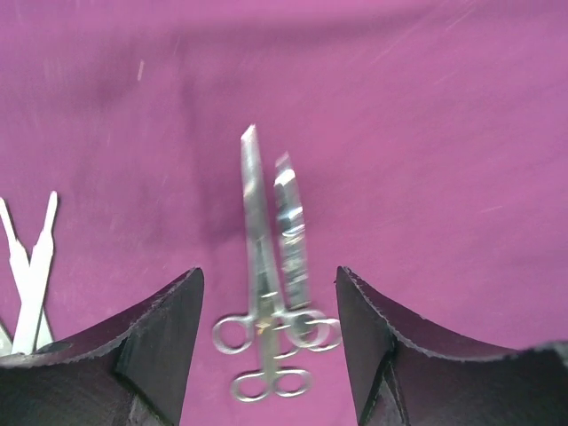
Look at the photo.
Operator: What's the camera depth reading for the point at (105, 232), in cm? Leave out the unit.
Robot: 18.5
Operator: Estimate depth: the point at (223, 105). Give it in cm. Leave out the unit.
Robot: 17.0
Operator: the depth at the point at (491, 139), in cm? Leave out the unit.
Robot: 19.6
